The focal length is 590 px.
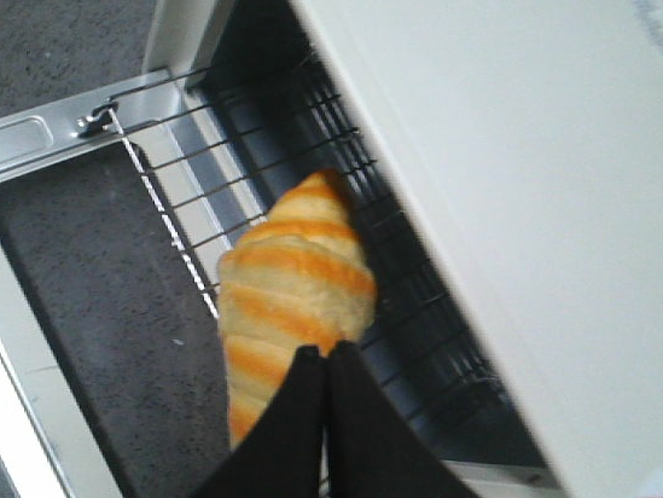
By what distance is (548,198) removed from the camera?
244 mm

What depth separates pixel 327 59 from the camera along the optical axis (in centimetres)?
21.9

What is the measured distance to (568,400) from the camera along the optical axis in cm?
21.9

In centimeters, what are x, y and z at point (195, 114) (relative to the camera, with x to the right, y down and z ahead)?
(-8.3, -8.2, 35.8)

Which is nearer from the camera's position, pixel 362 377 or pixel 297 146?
pixel 362 377

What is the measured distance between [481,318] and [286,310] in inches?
3.78

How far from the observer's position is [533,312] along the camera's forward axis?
0.223 meters

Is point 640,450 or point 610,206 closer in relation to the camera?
point 640,450

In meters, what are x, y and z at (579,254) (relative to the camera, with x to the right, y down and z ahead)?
(0.101, 0.002, 0.242)

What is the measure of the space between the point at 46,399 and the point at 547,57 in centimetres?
29.3

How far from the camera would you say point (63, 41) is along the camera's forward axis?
0.383 metres

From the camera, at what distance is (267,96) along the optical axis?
392mm

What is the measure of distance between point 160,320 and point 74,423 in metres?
0.077

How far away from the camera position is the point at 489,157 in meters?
0.236

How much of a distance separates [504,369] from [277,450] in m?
0.153

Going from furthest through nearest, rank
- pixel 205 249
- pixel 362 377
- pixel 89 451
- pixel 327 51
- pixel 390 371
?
pixel 390 371 > pixel 205 249 > pixel 89 451 > pixel 327 51 > pixel 362 377

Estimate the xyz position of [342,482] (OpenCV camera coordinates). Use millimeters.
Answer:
(1, 30, 77)

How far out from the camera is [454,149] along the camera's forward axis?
9.02 inches

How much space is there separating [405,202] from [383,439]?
0.146 m

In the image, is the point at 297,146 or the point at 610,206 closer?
the point at 610,206

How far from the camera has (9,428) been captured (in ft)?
0.960

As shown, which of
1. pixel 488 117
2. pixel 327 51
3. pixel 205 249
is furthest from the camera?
pixel 205 249

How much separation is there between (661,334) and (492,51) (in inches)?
5.47
